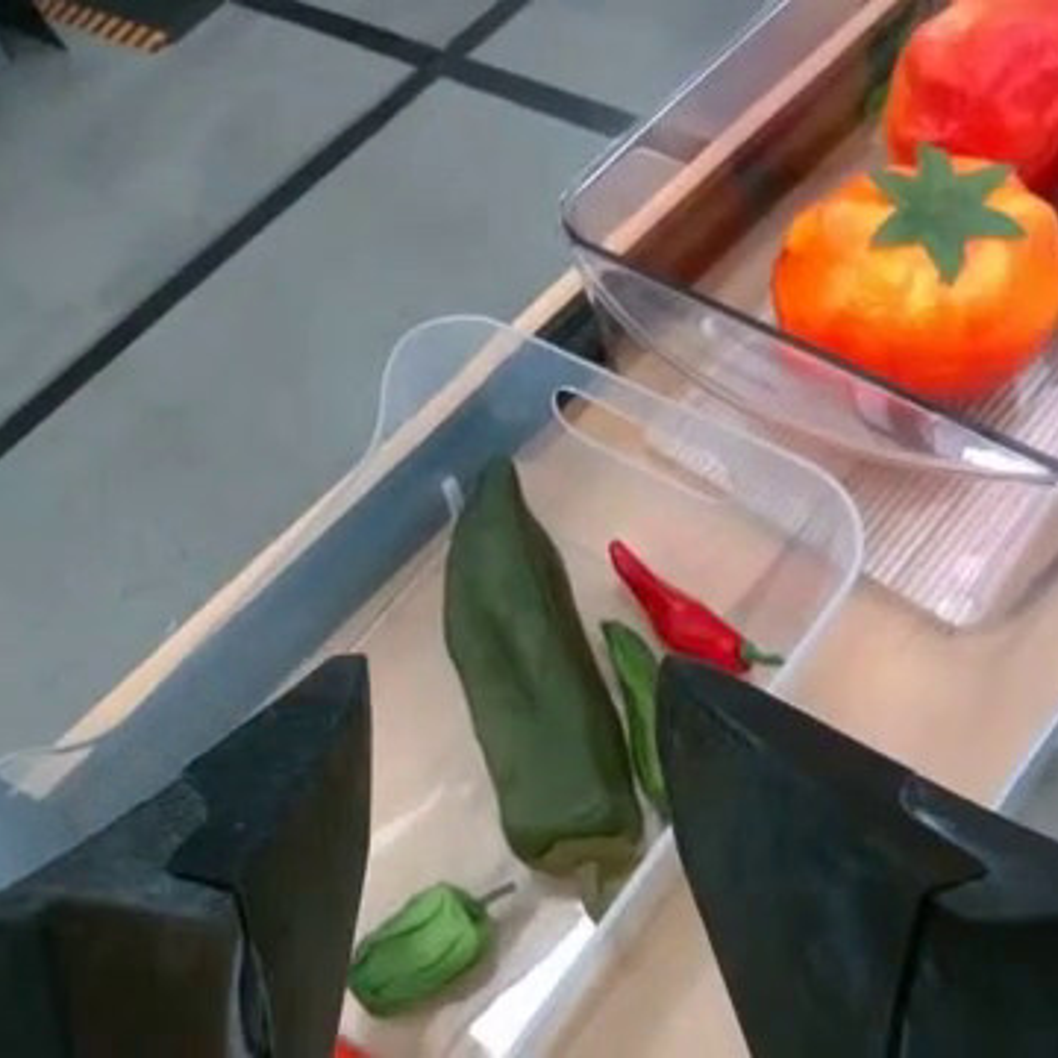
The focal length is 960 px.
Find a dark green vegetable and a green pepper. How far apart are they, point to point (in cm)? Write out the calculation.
Dark green vegetable: pixel (530, 677), depth ≈ 25.9 cm
Green pepper: pixel (427, 944), depth ≈ 24.0 cm
Offset across the image ≈ 7.1 cm
Depth offset = 25.9 − 24.0 = 1.9 cm
Total distance = √(offset across the image² + depth offset²) = √(7.1² + 1.9²) = 7.3 cm
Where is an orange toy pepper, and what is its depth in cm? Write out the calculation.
Position in the image: (924, 265)
Edge pixels: (812, 206), (1054, 327)
Apparent size = √((1054 − 812)² + (327 − 206)²) = 271 px
Physical size ≈ 7.6 cm
Depth = focal length × physical size / apparent size = 960 × 7.6 / 271 = 26.9 cm
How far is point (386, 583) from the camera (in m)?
0.328
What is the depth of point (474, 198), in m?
1.722
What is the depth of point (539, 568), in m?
0.286
